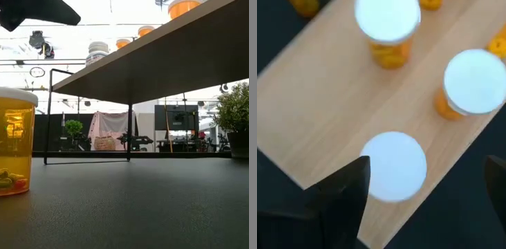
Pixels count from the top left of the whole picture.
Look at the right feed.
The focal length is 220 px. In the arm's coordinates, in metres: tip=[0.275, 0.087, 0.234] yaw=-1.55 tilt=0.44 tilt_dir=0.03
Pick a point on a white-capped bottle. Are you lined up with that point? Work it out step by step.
White-capped bottle: pixel (393, 166)
Going straight down, the gripper lands at: (421, 158)
Offset right in the image ≈ -0.018 m
Offset up in the image ≈ -0.005 m
Image right, in the arm's axes = (cos(yaw), sin(yaw)) = (cos(-1.55), sin(-1.55)) = (0.021, -1.000)
Image up, in the arm's axes = (-sin(yaw), cos(yaw)) = (1.000, 0.021)
Move = offset right × image right + offset up × image up = -0.018 × (0.021, -1.000) + (-0.005) × (1.000, 0.021) = (-0.005, 0.018) m
New position = tip + move = (0.275, 0.087) + (-0.005, 0.018) = (0.270, 0.105) m
Distance to move = √((-0.005)² + 0.018²) = 0.019 m
Lined up (within 0.02 m)? 0.019 < 0.02, so yes
